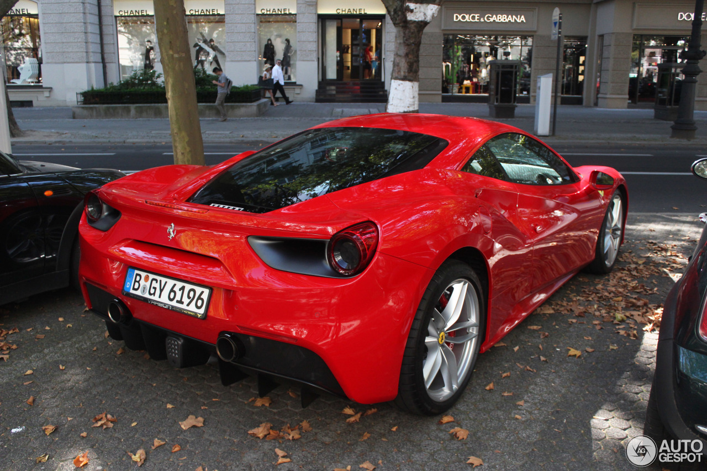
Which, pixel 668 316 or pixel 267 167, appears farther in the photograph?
pixel 267 167

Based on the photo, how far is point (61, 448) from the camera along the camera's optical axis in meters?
2.74

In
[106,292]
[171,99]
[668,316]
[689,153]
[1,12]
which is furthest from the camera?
[689,153]

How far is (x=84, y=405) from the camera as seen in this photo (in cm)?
309

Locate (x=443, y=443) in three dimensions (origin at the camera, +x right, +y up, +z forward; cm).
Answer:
(41, -95, 279)

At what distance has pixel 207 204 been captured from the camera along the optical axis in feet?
9.48

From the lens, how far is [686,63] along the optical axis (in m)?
15.2

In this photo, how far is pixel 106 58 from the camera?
88.2 ft

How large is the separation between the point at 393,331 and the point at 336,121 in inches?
78.0

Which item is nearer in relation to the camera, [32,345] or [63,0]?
[32,345]

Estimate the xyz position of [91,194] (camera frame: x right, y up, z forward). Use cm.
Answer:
(-144, 23, 337)

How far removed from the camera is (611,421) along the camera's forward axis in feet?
9.74

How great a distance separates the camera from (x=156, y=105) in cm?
1978

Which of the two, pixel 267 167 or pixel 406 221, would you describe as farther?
pixel 267 167

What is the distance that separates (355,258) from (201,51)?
2693 centimetres

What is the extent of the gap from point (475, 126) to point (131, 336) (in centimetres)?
232

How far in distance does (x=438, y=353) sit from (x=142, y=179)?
191cm

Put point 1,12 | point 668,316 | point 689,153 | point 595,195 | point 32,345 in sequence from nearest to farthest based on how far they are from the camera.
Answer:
point 668,316 < point 32,345 < point 595,195 < point 1,12 < point 689,153

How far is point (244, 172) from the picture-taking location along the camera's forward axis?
3.45 meters

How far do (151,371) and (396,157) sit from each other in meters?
1.81

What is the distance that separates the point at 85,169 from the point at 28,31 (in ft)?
85.5

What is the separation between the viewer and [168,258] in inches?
108

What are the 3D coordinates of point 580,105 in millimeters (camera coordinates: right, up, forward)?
(9945, 5704, 26750)
